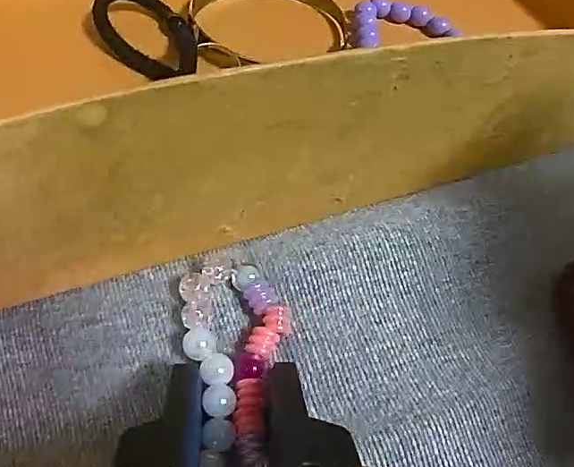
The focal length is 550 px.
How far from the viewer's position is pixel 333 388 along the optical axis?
131mm

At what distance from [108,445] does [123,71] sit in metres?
0.13

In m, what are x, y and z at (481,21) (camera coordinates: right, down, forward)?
(0.099, -0.104, 0.247)

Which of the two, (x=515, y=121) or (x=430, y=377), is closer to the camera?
(x=430, y=377)

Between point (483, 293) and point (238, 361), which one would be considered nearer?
point (238, 361)

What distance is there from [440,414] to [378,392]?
0.057 ft

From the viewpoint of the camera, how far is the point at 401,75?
122 millimetres

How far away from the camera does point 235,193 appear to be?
0.13m

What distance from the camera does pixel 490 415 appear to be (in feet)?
0.43

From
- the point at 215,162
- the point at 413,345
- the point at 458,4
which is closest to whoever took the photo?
the point at 215,162

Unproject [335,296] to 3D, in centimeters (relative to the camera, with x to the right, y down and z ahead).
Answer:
(1.3, 1.7, 14.6)

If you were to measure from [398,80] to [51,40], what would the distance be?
0.465 ft

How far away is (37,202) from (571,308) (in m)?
0.15

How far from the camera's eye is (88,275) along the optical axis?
0.437 ft

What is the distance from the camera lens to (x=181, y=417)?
100mm

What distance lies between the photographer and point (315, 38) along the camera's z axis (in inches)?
8.12

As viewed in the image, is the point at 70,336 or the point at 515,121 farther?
the point at 515,121

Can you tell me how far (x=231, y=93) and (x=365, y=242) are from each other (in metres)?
0.07

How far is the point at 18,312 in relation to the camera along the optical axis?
0.13 meters

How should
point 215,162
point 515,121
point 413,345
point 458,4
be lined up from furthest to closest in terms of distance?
point 458,4 > point 515,121 > point 413,345 > point 215,162

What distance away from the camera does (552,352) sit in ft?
0.48

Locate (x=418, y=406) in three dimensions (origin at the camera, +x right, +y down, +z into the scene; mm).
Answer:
(34, 43, 131)

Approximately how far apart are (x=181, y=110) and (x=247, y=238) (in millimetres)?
54
